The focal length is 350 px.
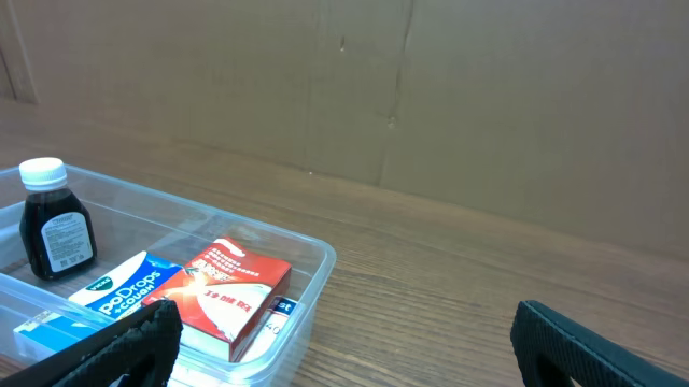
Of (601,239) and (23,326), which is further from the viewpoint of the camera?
(601,239)

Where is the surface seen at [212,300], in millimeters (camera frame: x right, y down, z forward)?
(-89, 75, 241)

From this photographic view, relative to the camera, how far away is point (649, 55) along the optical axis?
0.463 metres

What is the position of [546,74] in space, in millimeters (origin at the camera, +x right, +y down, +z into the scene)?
(299, -172, 506)

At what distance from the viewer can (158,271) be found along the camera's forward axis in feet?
1.046

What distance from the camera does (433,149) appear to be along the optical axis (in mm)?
596

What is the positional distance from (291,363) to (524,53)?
1.673 feet

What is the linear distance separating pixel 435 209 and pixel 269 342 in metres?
0.405

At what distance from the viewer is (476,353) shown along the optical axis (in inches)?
12.88

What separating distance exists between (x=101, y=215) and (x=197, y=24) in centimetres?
42.6

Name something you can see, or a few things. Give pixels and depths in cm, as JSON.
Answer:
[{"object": "container", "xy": [312, 256], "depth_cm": 28.5}, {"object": "blue box", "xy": [118, 290], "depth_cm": 29.0}, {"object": "dark bottle", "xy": [54, 228], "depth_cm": 31.3}, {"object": "red box", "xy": [233, 285], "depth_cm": 25.8}]

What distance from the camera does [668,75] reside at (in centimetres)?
46.5

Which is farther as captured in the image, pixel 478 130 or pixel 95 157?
pixel 95 157

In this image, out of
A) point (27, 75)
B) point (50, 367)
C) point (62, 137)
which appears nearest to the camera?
point (50, 367)

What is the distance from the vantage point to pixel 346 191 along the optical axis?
24.05 inches

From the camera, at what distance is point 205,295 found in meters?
0.244

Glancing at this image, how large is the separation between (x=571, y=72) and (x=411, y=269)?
0.366 meters

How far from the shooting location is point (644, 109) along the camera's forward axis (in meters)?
0.487
